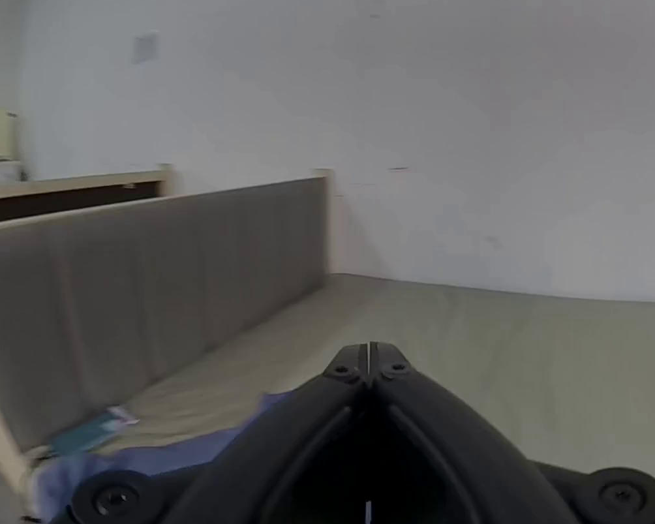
Is the spot at 517,358 at less than 300 mm from the camera?
no
Guess how far the spot at 103,254 is from the lens.
roughly 558 mm
Which has the lower depth value, the spot at 178,365 or the spot at 317,57?
the spot at 178,365
How much distance lies between the spot at 103,254 and the spot at 317,57, point to point?
roughly 1030 mm
